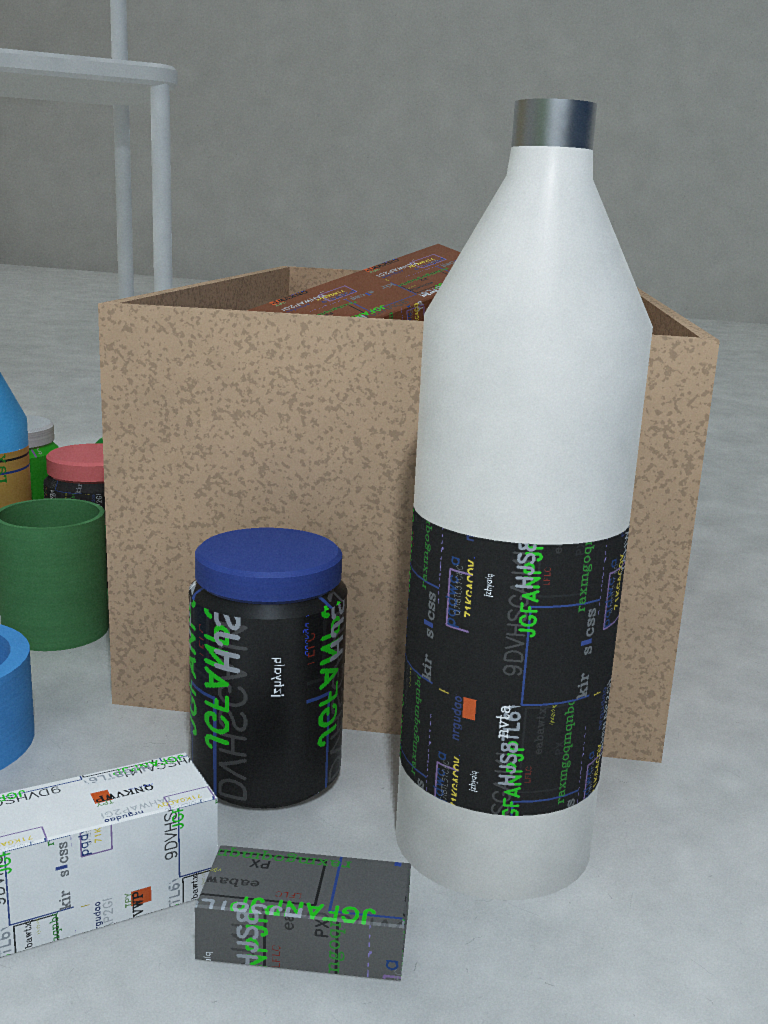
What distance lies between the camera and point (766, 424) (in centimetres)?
145.7

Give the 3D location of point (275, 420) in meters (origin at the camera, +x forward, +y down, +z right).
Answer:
(0.508, -0.046, -0.054)

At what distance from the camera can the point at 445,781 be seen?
0.413 meters

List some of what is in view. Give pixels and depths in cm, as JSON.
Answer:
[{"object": "box", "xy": [304, 912], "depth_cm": 37.0}, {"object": "jar", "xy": [267, 665], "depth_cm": 44.7}]

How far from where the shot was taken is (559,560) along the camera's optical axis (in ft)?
1.238

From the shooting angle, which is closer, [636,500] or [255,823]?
[255,823]

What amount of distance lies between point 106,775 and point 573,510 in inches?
8.49

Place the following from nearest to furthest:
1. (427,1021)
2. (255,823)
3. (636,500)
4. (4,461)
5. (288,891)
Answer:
1. (427,1021)
2. (288,891)
3. (255,823)
4. (636,500)
5. (4,461)

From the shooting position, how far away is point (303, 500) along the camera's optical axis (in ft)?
1.697

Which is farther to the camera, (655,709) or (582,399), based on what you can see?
(655,709)

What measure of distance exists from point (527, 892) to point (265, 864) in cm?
11.0

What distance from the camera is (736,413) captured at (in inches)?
60.32

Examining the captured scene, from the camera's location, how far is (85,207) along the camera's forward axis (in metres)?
3.776

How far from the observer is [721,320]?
9.893 ft

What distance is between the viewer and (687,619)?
0.725 metres

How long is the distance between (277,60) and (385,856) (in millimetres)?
3354

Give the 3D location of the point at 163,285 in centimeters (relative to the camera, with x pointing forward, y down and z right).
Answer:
(156.4, -34.9, -34.0)

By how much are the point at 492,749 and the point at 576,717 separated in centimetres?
3.6
